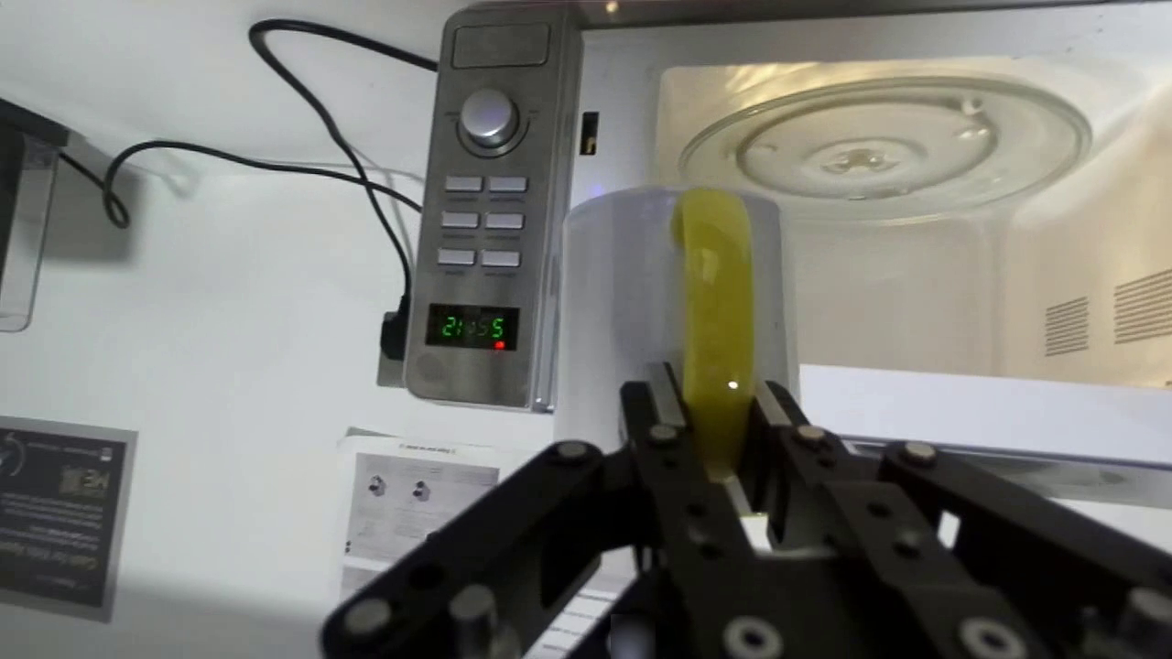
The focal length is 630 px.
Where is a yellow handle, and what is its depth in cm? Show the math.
Position in the image: (719, 292)
Edge pixels: (709, 189), (727, 475)
Size in the image = sqrt((727 - 709)**2 + (475 - 189)**2) = 287 px
Real size ~ 7.2 cm
Distance from the camera = focal length * real size / size in the image = 630 * 7.2 / 287 = 15.8 cm
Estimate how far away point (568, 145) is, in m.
0.376
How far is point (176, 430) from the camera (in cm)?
77.8
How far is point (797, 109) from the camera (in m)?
0.405
